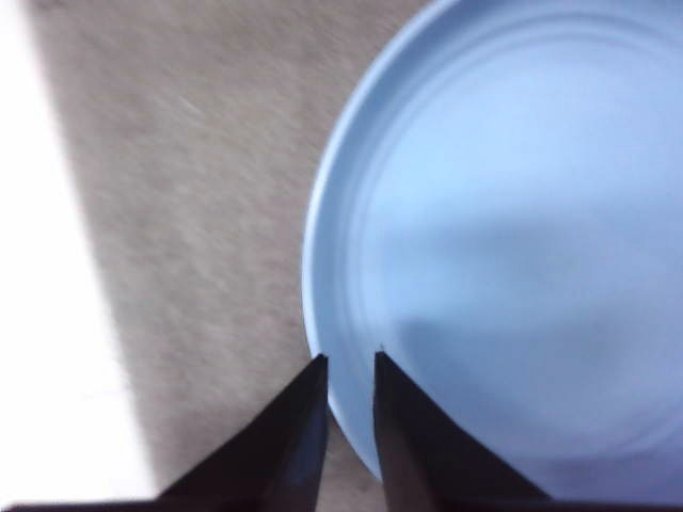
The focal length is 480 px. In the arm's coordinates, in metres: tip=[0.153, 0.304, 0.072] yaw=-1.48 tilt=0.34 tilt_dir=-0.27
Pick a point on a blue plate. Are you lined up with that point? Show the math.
Blue plate: at (494, 240)
Going straight down, the gripper lands at: (340, 342)
Offset right in the picture ≈ 0.055 m
Offset up in the picture ≈ 0.033 m
Picture right, in the arm's axes = (cos(yaw), sin(yaw)) = (cos(-1.48), sin(-1.48)) = (0.091, -0.996)
Picture up, in the arm's axes = (-sin(yaw), cos(yaw)) = (0.996, 0.091)
Move = offset right × picture right + offset up × picture up = 0.055 × (0.091, -0.996) + 0.033 × (0.996, 0.091) = (0.038, -0.052) m
New position = tip + move = (0.153, 0.304) + (0.038, -0.052) = (0.191, 0.252) m
Length of the move = √(0.038² + (-0.052)²) = 0.064 m
Lined up (within 0.02 m)? 0.064 ≥ 0.02, so no
